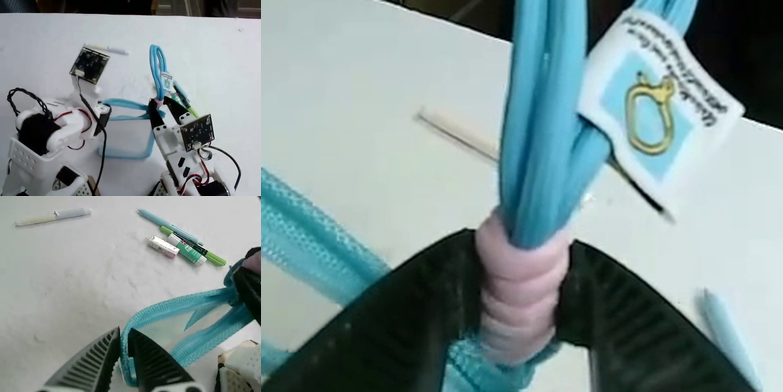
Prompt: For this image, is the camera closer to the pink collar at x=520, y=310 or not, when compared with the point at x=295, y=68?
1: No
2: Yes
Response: 2: Yes

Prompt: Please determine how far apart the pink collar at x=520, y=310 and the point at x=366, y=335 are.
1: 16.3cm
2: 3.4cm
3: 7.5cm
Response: 2: 3.4cm

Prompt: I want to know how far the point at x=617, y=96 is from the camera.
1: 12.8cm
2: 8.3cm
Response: 1: 12.8cm

